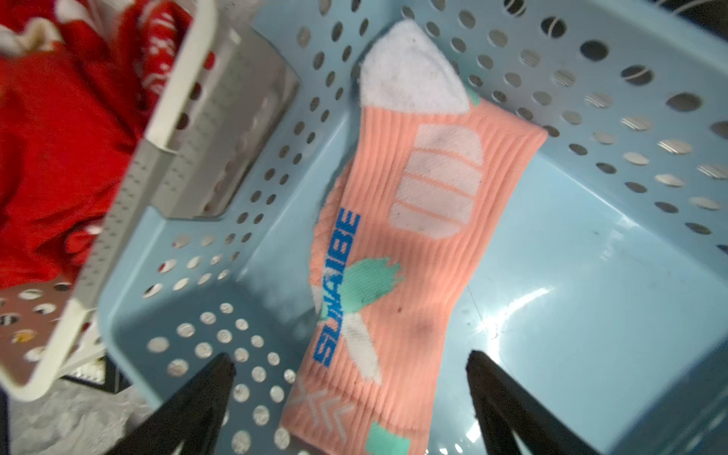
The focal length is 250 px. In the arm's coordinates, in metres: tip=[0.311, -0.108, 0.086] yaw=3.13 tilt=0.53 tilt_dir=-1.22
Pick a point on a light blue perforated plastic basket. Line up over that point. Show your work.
Light blue perforated plastic basket: pixel (590, 255)
Going straight down, the gripper lands at: (370, 329)
Error right in the image ≈ 0.121 m
Error up in the image ≈ 0.036 m
Image right, in the arm's axes = (cos(yaw), sin(yaw)) = (cos(3.13), sin(3.13)) = (-1.000, 0.012)
Image up, in the arm's axes = (-sin(yaw), cos(yaw)) = (-0.012, -1.000)
Move = error right · image right + error up · image up = 0.121 · (-1.000, 0.012) + 0.036 · (-0.012, -1.000) = (-0.121, -0.035) m
Target = tip + move = (0.311, -0.108) + (-0.121, -0.035) = (0.190, -0.143) m
Distance to move = √((-0.121)² + (-0.035)²) = 0.126 m
Already lined up (within 0.02 m)? 0.126 ≥ 0.02, so no
